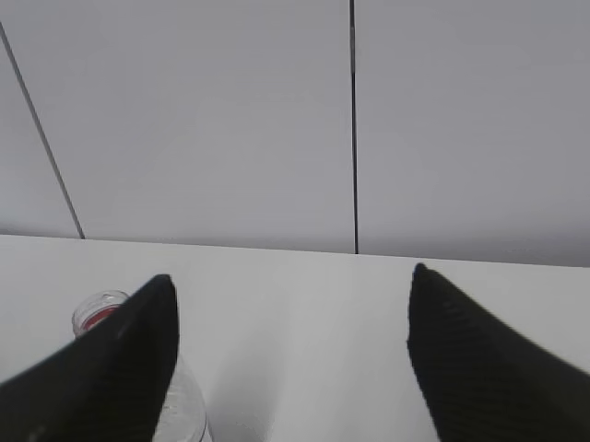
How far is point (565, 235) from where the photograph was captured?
0.547 m

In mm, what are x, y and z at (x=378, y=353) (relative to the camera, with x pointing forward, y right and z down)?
(453, 81, 149)

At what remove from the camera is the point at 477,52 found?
44.5 centimetres

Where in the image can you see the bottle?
(101, 313)

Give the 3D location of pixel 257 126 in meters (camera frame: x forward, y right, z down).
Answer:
(0.535, -0.047, -0.092)

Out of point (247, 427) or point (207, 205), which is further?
point (207, 205)

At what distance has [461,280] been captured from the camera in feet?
1.731

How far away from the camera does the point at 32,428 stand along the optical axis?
0.060m

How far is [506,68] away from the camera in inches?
17.69

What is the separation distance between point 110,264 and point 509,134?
521 mm

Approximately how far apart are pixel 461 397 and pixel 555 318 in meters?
0.454

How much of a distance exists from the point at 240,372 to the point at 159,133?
0.304m

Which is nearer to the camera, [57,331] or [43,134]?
[57,331]

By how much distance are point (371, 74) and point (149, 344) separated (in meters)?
0.425

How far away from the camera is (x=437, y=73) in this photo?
46.3cm

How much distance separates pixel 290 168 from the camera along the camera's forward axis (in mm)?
559

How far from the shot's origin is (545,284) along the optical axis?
0.510m

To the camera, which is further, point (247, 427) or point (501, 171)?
point (501, 171)
